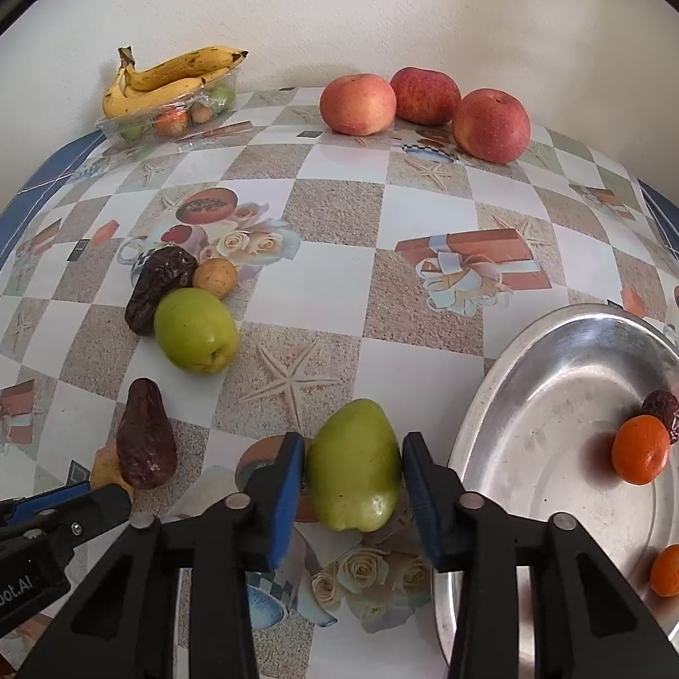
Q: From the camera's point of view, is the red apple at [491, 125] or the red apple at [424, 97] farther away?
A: red apple at [424, 97]
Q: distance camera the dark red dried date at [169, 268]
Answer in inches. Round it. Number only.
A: 6
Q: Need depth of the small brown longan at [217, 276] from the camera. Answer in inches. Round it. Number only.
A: 6
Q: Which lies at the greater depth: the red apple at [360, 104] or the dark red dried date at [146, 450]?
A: red apple
